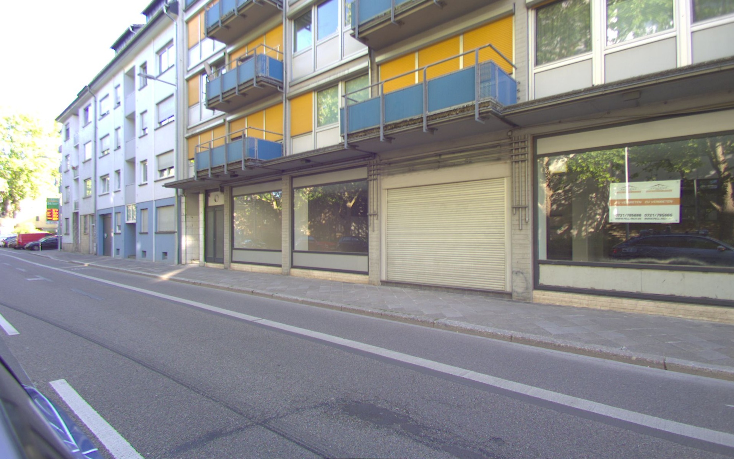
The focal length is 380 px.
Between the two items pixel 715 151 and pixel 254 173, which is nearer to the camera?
pixel 715 151

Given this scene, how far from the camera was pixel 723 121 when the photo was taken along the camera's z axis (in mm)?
5967

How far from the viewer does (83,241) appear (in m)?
31.4

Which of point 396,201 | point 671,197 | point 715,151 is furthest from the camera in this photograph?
point 396,201

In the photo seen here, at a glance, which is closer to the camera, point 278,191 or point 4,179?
point 278,191

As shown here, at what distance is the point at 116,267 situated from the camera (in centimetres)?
1913

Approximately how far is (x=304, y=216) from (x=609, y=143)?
935cm

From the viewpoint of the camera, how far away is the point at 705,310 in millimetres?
6107

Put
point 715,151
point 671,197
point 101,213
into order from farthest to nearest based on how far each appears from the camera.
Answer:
point 101,213 > point 715,151 > point 671,197

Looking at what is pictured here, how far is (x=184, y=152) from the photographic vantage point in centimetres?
1856

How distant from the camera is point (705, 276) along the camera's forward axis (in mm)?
6104

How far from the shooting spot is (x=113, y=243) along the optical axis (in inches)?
1023

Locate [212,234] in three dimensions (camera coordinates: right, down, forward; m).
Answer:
(-6.56, 0.25, 16.83)

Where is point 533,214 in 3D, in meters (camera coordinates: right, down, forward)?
(3.52, -0.27, 7.78)

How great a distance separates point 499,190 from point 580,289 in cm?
250

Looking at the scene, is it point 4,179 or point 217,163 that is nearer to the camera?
point 217,163

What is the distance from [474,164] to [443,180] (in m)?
0.84

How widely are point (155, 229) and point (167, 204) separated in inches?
81.7

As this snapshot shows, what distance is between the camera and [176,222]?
60.7 feet

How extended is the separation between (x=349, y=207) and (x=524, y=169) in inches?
548

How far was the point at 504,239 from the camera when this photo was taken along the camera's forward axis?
823cm

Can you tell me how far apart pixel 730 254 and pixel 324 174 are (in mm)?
17254

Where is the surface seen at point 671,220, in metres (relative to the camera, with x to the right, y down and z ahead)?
(5.23, -0.12, 6.42)
